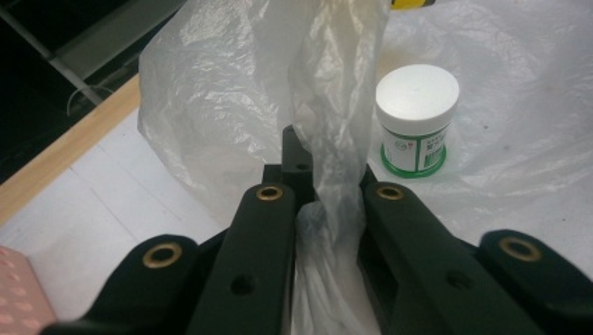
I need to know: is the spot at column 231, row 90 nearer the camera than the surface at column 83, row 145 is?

yes

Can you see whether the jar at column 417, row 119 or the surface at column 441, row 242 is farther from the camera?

the jar at column 417, row 119

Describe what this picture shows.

A black gripper pinches a crumpled clear plastic bag over a white surface, with a small white-lidded container with green trim beside it and part of a pink item with holes at the left edge.

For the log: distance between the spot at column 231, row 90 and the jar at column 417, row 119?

101 millimeters

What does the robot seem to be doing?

Handling a clear plastic bag

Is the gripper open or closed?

Closed on clear plastic

